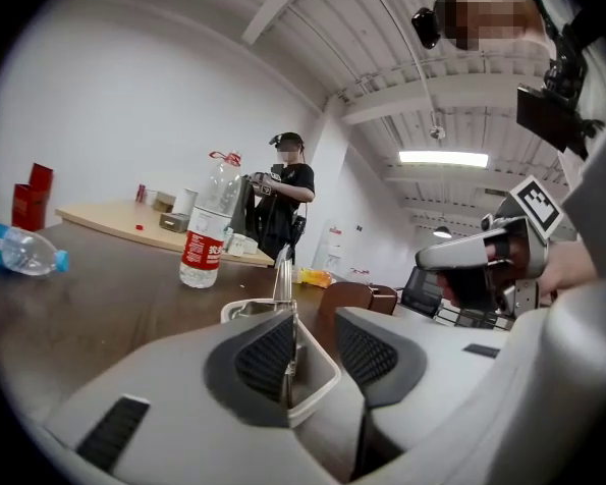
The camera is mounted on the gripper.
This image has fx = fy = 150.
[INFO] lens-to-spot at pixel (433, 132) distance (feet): 3.6
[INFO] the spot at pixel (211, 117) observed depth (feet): 3.3
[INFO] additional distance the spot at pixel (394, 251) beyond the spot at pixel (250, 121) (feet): 10.0
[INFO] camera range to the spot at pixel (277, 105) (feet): 4.4
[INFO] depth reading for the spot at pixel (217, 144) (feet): 3.8
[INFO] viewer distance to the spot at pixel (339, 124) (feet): 5.6
